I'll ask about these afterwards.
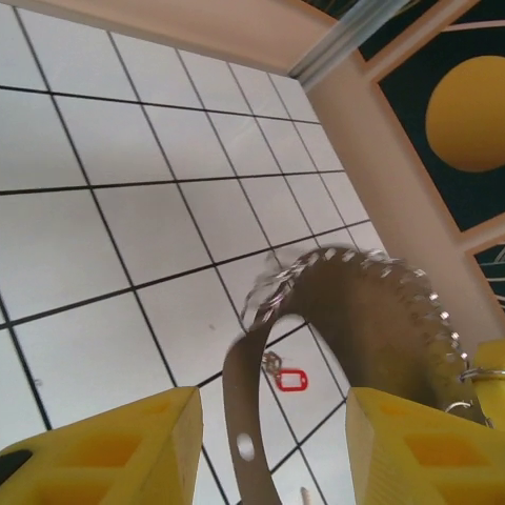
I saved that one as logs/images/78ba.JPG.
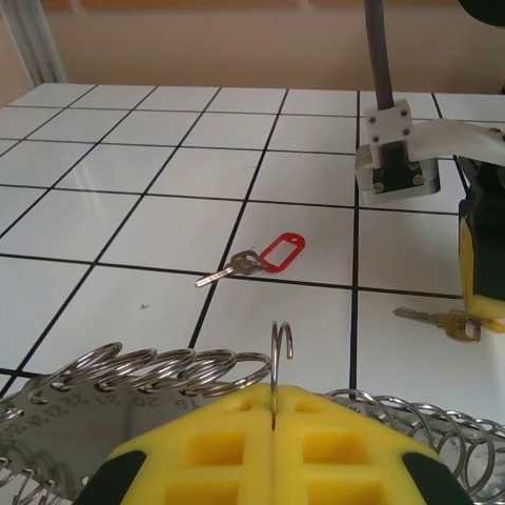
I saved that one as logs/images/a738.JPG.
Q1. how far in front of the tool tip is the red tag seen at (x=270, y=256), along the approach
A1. around 8.6 inches

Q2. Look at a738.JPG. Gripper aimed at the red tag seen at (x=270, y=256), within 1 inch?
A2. no

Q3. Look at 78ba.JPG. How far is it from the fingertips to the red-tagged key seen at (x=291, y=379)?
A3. around 14.4 inches

